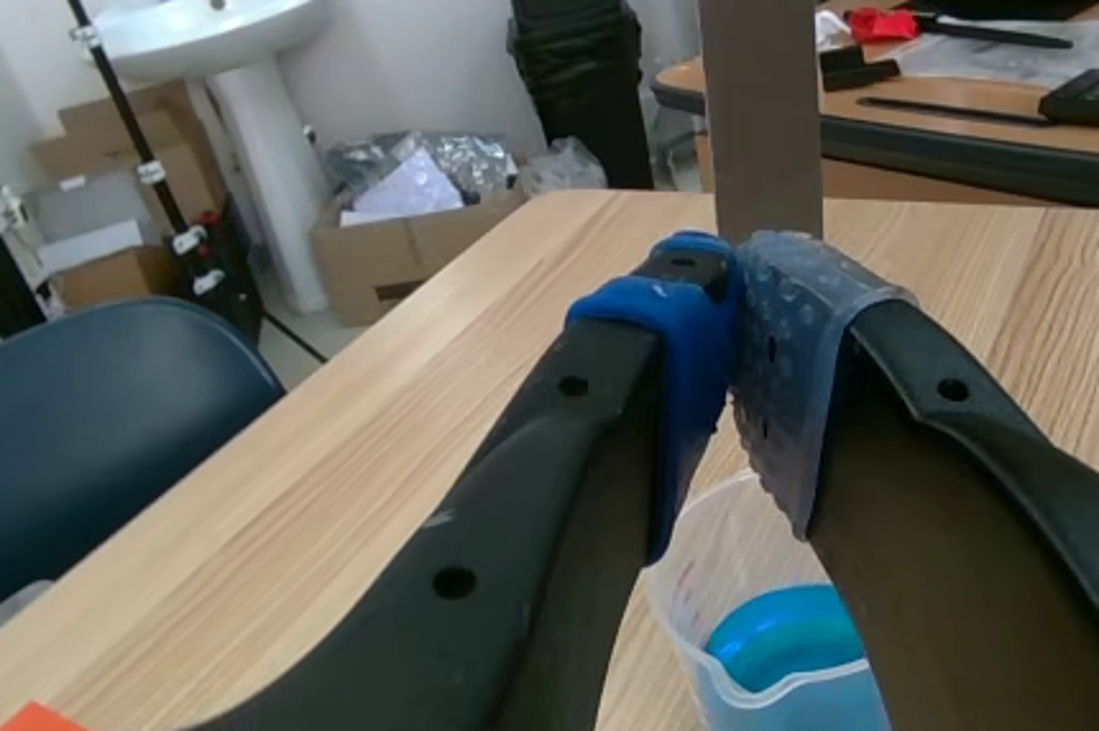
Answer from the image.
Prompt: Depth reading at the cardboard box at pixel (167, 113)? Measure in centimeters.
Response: around 234.1 centimetres

